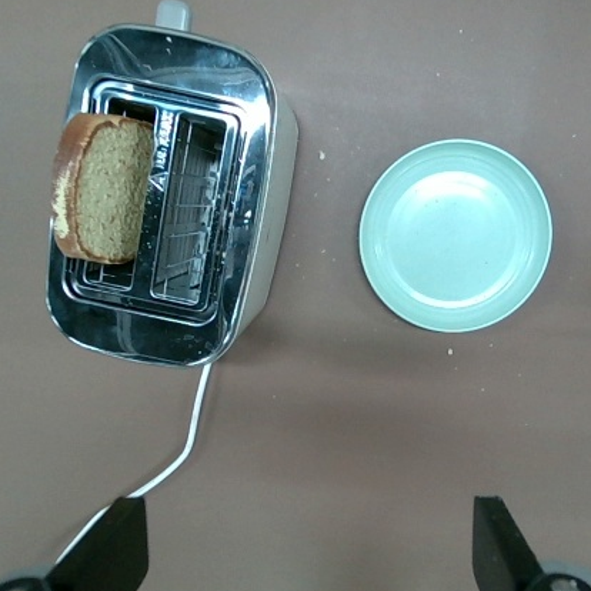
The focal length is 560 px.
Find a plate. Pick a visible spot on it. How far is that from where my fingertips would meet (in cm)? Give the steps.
Where the fingertips would meet: at (312, 508), depth ≈ 16.4 cm
Plate: at (454, 229), depth ≈ 58.6 cm
Forward = object depth - fingertip depth = 58.6 - 16.4 = 42.2 cm
Right of the fingertips ≈ 12.4 cm
Down from the fingertips ≈ -13.6 cm
Total distance = √(forward² + right² + down²) = √(42.2² + 12.4² + (-13.6)²) = 46.0 cm
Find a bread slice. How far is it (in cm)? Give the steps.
Location: (103, 163)
Edges: (87, 259), (110, 115)
Size in the image = √((110 - 87)² + (259 - 115)²) = 146 px
Real size ≈ 10.0 cm
Distance = focal length × real size / size in the image = 560 × 10.0 / 146 = 38.4 cm
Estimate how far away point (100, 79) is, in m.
0.391
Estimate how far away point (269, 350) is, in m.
0.616
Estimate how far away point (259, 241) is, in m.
0.425
